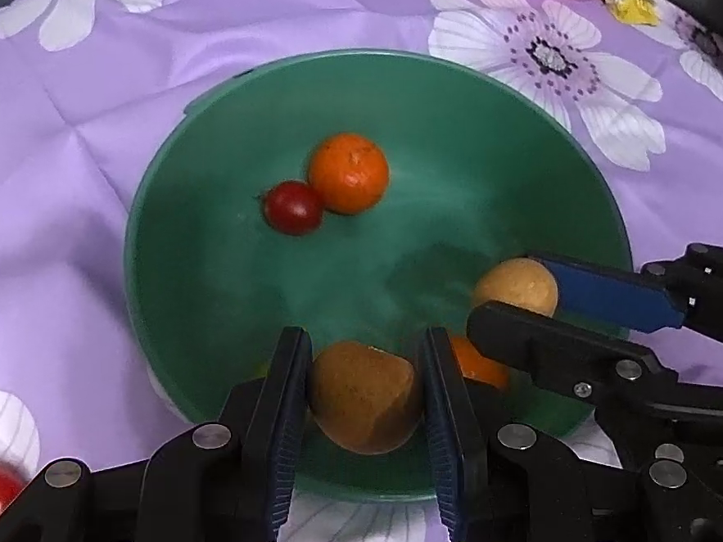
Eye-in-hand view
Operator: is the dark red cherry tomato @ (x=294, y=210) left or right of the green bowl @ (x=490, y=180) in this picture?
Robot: left
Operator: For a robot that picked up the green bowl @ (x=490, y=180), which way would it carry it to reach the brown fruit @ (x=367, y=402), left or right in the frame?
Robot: left
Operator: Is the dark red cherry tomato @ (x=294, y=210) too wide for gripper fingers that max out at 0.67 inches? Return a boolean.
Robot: True
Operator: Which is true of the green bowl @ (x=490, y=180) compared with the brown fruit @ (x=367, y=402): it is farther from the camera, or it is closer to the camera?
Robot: farther
